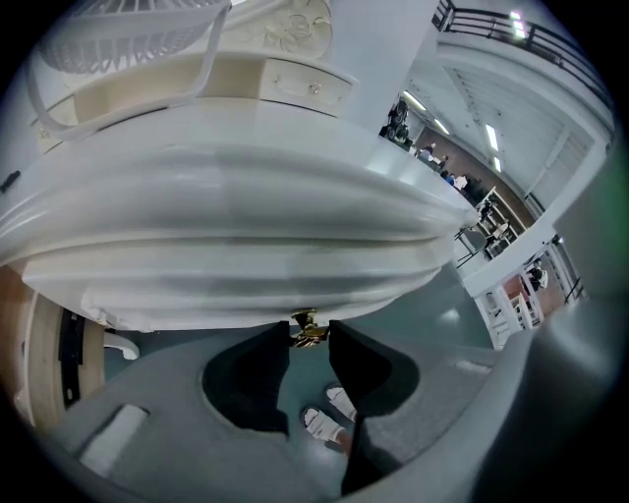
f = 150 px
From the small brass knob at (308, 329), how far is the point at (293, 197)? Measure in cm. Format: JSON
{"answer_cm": 8.5}
